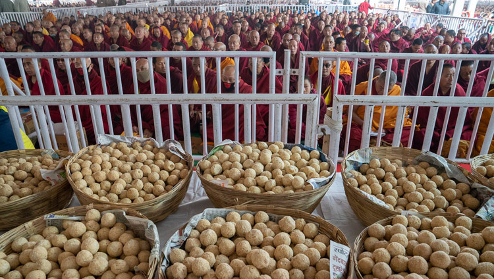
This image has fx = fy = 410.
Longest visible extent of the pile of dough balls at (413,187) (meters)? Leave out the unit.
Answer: 0.59
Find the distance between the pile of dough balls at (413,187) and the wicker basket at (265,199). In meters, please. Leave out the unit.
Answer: 0.66
